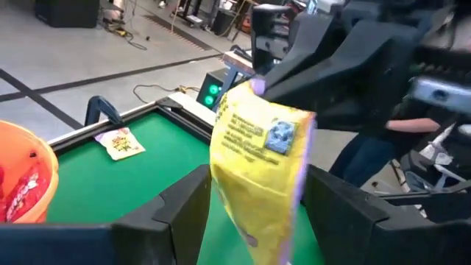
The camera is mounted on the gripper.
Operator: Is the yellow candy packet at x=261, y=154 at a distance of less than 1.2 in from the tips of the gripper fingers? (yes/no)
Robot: Yes
